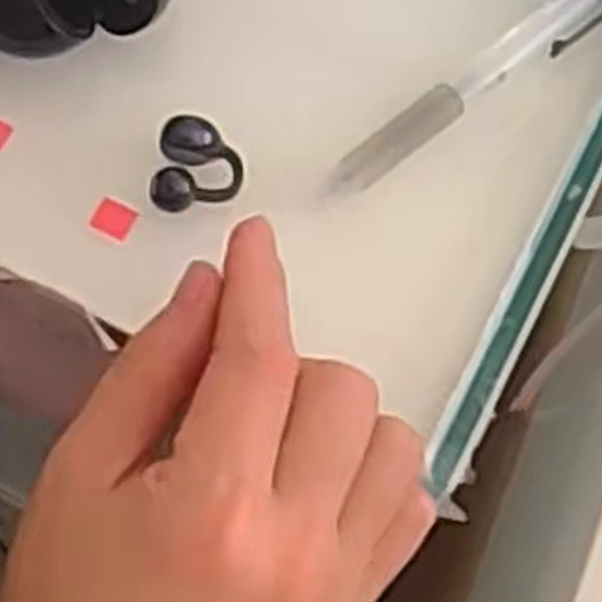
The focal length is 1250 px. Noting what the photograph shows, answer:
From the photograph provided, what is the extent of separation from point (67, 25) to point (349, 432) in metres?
0.146

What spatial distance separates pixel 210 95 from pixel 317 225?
0.053 m

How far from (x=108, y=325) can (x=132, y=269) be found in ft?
0.056

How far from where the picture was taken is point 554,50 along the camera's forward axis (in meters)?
0.382

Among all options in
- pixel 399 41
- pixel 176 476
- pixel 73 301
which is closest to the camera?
pixel 176 476

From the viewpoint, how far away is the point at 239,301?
30.1 cm

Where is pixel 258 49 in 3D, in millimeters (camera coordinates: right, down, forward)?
(-13, -77, 381)

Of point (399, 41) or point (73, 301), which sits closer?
point (73, 301)

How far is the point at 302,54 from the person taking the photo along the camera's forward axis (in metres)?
0.382

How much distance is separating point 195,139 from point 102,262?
4.3cm

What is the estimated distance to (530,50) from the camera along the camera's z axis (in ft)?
1.236

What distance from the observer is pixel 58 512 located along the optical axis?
293 mm

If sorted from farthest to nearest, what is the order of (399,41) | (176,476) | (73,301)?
(399,41), (73,301), (176,476)

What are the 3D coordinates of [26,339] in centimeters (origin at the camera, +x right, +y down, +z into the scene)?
(-8.3, 1.2, 37.4)

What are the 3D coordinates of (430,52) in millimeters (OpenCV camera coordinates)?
(39, -75, 378)

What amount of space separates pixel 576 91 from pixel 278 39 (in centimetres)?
9.3

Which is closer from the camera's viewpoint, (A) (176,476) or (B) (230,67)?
(A) (176,476)

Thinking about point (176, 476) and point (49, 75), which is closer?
point (176, 476)

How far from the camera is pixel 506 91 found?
14.81 inches

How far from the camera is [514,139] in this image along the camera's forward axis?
0.384 metres

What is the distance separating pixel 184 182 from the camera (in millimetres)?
351

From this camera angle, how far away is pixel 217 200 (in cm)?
35.6
